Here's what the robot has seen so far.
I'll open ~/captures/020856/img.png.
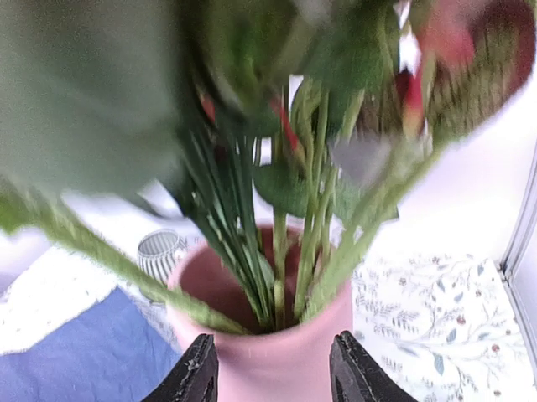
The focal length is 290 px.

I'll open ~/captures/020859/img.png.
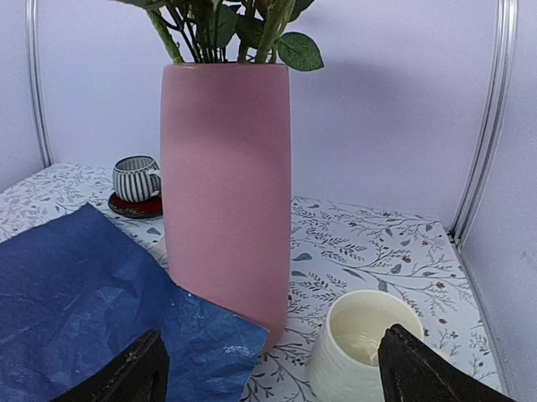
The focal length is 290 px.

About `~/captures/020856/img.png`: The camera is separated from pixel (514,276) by 398 millimetres.
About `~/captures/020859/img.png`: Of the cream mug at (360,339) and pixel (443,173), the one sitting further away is pixel (443,173).
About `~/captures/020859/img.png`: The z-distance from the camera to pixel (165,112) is 178 millimetres.
